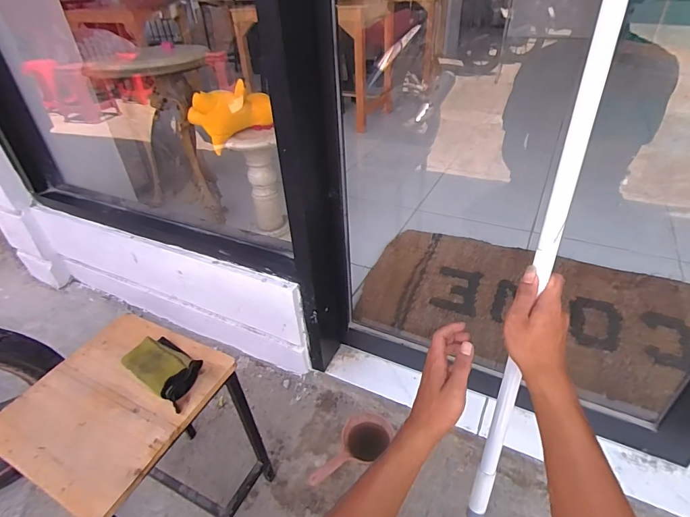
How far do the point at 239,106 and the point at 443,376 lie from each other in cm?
115.9

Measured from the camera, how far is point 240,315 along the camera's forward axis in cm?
114.7

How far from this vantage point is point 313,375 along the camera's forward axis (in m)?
1.134

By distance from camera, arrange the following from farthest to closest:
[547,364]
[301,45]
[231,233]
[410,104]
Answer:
[410,104] > [231,233] > [301,45] > [547,364]

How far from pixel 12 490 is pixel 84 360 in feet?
1.852

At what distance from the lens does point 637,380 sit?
103.2 cm

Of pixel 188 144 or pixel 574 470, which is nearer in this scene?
pixel 574 470

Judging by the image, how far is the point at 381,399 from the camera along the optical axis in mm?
1068

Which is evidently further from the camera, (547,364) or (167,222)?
(167,222)

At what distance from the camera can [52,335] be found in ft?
4.482

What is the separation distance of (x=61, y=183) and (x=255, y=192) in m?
0.662

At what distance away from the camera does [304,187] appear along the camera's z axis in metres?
0.805

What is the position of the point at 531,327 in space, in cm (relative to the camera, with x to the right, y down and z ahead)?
(21.3, 7.8, 45.8)

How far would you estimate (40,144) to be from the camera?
1.375 m

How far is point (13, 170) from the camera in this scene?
130.5cm

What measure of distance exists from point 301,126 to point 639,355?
1.079 m

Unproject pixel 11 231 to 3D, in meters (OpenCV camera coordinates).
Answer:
(-1.197, -0.096, 1.439)

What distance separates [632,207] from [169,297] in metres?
1.915

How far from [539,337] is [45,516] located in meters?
1.151

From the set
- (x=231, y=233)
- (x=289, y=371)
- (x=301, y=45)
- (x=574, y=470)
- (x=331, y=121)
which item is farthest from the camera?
(x=289, y=371)

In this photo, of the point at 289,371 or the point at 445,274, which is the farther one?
the point at 445,274

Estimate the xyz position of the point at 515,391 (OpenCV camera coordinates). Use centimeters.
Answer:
(23.1, 18.0, 54.3)

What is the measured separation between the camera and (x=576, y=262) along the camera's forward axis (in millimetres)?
1440
